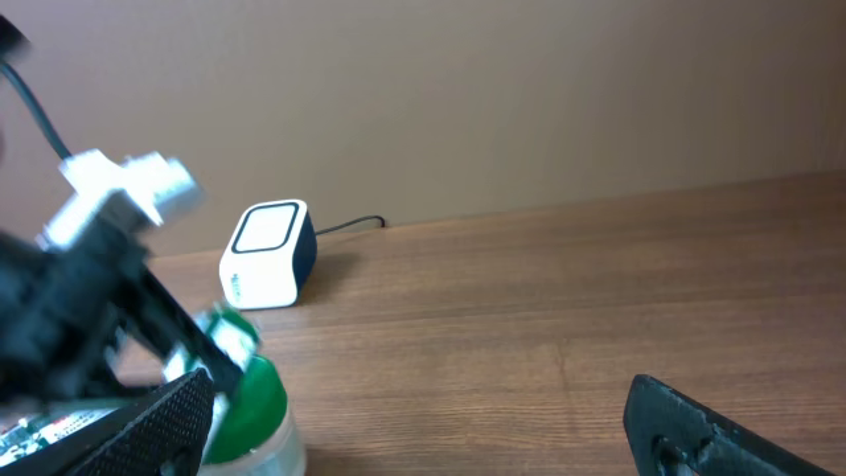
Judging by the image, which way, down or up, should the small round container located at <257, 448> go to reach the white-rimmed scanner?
up
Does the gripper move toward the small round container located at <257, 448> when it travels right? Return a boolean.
false
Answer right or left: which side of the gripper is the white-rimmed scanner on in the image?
left
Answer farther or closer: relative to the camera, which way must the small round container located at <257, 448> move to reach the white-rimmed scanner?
farther
